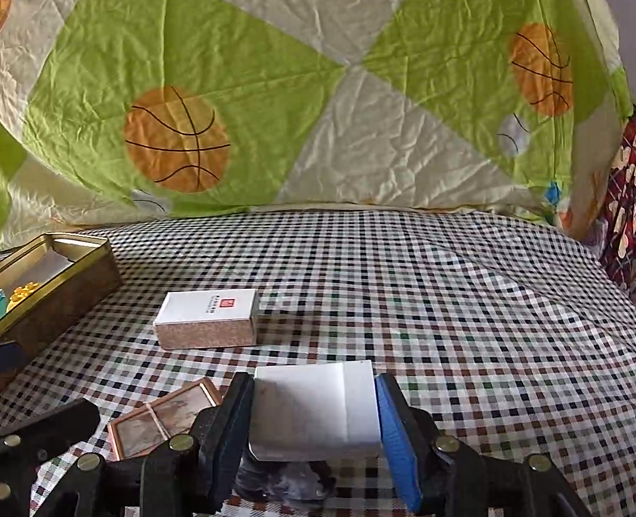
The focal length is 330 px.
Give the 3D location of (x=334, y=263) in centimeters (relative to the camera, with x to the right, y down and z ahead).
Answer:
(1.7, 0.5, 33.6)

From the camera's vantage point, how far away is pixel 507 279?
29.2 cm

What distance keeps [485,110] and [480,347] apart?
0.346 meters

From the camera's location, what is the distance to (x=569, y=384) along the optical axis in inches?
6.81

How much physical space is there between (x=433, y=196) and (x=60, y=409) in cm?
47.0

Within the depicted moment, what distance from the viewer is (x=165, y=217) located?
46.9 cm

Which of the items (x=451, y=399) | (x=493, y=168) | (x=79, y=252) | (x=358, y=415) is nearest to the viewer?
(x=358, y=415)

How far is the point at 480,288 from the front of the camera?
0.291 metres

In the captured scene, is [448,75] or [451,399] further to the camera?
[448,75]

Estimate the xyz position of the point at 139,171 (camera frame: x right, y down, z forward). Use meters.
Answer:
(-0.252, -0.131, 0.403)

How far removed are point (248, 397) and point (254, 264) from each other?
9.50 inches

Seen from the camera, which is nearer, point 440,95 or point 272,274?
point 272,274

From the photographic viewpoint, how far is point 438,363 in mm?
206

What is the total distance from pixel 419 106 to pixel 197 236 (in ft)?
1.121

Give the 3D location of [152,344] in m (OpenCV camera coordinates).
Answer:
(-0.132, 0.065, 0.227)

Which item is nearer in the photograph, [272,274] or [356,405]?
[356,405]

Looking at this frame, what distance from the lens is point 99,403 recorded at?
169 millimetres

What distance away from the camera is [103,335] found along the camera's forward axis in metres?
0.233

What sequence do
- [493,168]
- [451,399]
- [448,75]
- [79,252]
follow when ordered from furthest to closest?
1. [493,168]
2. [448,75]
3. [79,252]
4. [451,399]

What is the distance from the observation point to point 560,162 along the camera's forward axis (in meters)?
0.397

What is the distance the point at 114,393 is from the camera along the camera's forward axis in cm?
17.8

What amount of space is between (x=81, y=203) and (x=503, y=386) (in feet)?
2.015

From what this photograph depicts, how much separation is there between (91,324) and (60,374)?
0.068m
